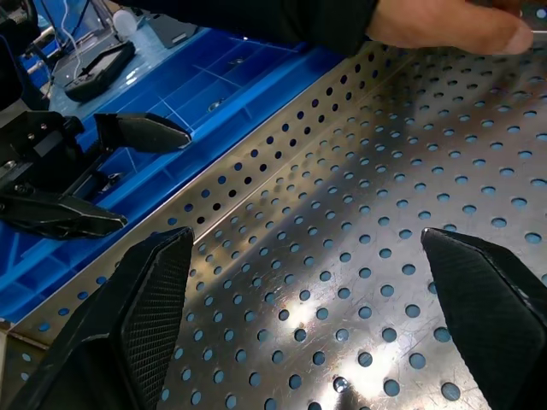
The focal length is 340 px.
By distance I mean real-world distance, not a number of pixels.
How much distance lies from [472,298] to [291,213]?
0.515 feet

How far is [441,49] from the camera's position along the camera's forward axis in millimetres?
270

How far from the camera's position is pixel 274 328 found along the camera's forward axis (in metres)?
0.178

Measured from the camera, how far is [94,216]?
0.514 feet

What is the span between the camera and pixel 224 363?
7.02 inches

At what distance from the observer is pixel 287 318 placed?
18.0 cm

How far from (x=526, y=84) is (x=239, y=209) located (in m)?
0.207

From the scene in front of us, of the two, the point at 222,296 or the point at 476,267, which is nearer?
the point at 476,267

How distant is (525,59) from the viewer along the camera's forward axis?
0.224 meters

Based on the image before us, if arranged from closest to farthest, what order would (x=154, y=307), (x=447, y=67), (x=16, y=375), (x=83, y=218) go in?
(x=154, y=307), (x=83, y=218), (x=16, y=375), (x=447, y=67)

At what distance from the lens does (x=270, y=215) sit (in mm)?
237

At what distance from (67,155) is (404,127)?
0.730 ft

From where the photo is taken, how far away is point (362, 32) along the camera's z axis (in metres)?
0.204

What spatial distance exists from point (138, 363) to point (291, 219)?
0.561ft

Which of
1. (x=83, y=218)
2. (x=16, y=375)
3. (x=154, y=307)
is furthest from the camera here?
(x=16, y=375)

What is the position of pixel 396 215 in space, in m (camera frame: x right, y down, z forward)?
(0.073, 0.004, 0.192)

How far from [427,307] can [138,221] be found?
18.2cm

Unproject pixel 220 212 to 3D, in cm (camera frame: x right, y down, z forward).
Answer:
(-3.7, 0.3, 25.0)

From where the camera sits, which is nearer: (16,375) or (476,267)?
(476,267)

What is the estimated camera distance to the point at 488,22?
0.181 metres

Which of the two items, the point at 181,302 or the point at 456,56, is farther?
the point at 456,56

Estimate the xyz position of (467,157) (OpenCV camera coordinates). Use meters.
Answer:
(0.117, -0.030, 0.196)

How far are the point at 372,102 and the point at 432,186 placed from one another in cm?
10.4
